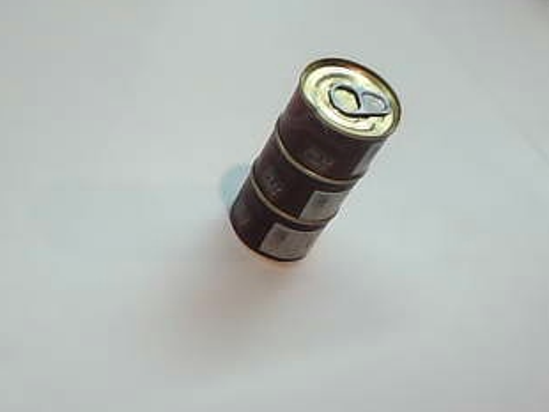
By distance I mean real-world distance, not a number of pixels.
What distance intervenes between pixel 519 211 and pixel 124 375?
32.7cm

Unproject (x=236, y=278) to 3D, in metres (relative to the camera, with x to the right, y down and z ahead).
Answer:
(-0.021, 0.039, 0.435)

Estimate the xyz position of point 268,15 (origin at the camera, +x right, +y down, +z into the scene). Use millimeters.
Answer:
(-5, -150, 625)

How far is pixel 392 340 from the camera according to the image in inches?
17.76

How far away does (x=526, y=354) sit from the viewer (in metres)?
0.486

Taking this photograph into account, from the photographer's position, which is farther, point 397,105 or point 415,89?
point 415,89

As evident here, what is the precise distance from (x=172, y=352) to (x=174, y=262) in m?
0.054

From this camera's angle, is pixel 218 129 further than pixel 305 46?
No

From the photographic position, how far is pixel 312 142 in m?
0.394

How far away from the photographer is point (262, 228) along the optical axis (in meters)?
0.440

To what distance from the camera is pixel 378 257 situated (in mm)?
491

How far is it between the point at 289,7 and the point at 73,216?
0.306 metres

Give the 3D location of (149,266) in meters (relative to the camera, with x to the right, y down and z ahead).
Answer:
(-0.065, 0.031, 0.417)

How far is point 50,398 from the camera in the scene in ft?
1.141

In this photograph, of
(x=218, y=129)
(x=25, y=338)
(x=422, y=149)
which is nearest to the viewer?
(x=25, y=338)

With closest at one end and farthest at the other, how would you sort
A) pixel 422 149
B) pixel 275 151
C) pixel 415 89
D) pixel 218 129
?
pixel 275 151 < pixel 218 129 < pixel 422 149 < pixel 415 89

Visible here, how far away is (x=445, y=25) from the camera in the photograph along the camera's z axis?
728 millimetres

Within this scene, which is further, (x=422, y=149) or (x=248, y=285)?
(x=422, y=149)

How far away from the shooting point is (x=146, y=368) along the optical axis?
1.235 ft

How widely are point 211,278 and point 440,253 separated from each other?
16.2 cm

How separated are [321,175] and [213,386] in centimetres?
11.5

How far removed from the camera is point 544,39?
78.5cm

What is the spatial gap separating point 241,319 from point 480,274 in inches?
6.95
